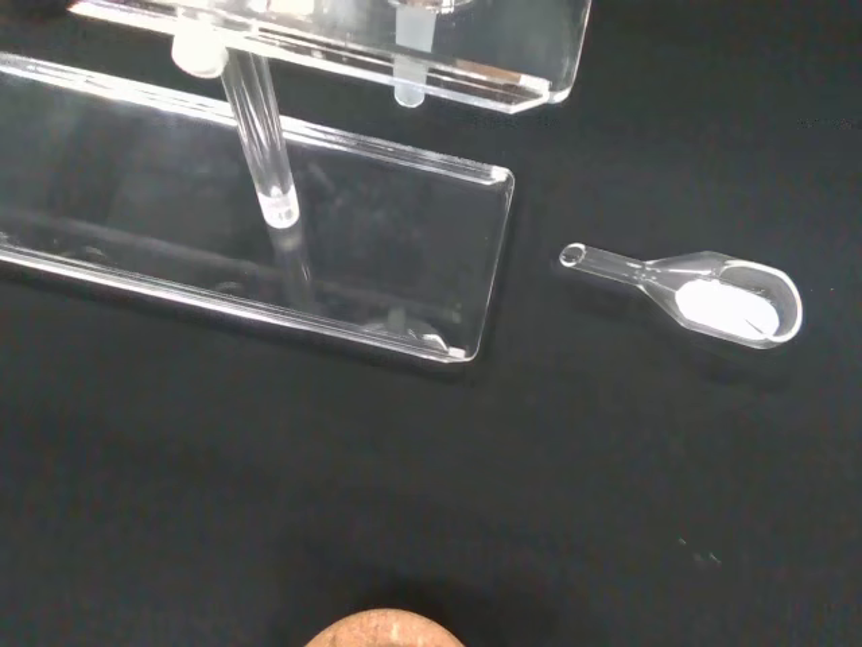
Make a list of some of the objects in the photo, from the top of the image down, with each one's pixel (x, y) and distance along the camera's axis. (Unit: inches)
1. glass weighing funnel: [504, 55], 7.6 in
2. glass weighing funnel: [748, 303], 14.4 in
3. white powder: [727, 309], 14.4 in

